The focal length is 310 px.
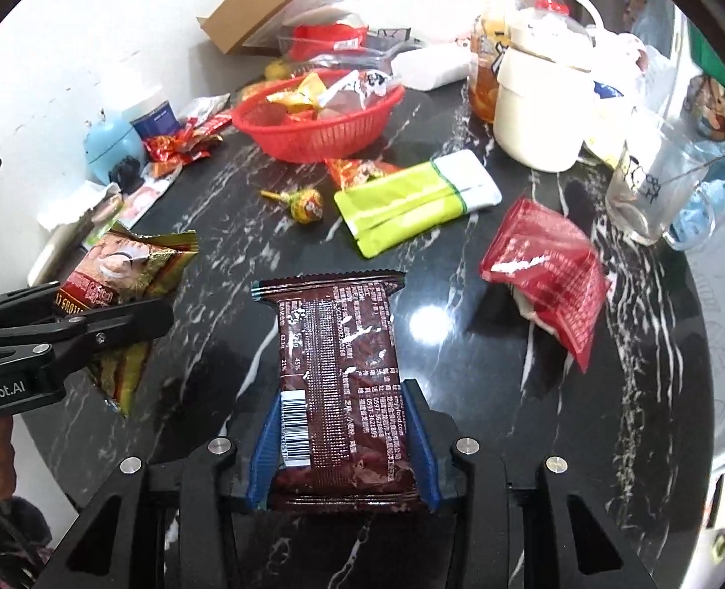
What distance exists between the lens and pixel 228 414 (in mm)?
156

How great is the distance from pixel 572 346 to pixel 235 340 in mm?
195

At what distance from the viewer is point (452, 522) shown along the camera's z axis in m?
0.115

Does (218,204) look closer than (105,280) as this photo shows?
No

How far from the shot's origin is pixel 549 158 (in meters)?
0.237

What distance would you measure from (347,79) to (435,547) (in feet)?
1.208

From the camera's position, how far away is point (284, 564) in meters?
0.106

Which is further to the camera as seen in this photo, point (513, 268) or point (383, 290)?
point (513, 268)

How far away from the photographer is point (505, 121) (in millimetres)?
244

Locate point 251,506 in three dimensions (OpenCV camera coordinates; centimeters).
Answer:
(-2.6, 5.1, 5.8)

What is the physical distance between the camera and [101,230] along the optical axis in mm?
280

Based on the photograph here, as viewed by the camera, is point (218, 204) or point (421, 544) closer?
point (421, 544)

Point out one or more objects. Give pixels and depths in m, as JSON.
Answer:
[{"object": "cereal packet", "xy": [120, 279], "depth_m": 0.104}, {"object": "dark brown snack packet", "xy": [340, 359], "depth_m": 0.107}]

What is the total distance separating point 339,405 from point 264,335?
0.327 feet

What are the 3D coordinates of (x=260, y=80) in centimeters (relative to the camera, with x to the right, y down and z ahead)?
(-21.8, -48.2, 54.0)

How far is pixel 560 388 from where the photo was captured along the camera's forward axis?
0.481 ft

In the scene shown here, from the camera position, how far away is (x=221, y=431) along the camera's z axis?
0.150 meters

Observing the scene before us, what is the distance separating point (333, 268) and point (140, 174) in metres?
0.344
